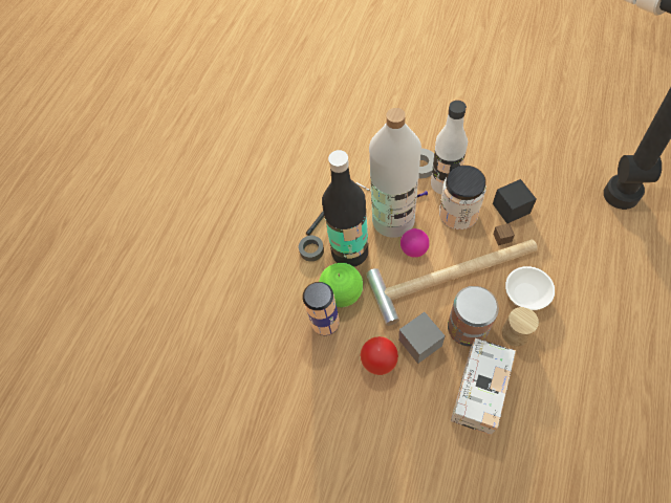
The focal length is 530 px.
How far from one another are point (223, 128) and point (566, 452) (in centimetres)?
97.8

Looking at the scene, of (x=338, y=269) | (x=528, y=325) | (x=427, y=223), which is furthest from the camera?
(x=427, y=223)

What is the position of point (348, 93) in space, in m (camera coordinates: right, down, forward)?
(0.032, -0.381, 1.282)

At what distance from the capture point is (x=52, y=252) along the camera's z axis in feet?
3.732

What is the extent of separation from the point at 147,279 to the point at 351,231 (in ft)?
1.475

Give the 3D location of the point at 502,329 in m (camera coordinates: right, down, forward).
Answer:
(0.303, 0.142, 0.962)

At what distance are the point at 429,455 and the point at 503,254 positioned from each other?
1.302ft

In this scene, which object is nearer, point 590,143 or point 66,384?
point 66,384

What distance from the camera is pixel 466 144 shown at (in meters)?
1.002

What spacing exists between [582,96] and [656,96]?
16.1 cm

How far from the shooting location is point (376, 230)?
1.093 meters

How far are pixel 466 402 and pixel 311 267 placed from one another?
39.6 cm

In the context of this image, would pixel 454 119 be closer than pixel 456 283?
Yes

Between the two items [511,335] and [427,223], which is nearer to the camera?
[511,335]

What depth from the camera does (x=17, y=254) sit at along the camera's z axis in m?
1.143

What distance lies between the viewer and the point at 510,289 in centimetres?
99.7

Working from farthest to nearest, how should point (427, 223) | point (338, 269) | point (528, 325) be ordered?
1. point (427, 223)
2. point (338, 269)
3. point (528, 325)

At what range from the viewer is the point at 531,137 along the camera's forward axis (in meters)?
1.174

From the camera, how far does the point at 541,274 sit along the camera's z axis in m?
0.989

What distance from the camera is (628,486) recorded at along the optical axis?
0.837 metres

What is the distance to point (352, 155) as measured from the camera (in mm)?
1193

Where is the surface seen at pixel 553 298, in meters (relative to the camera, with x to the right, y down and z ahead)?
(0.393, 0.084, 0.960)

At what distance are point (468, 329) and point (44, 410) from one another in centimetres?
77.8
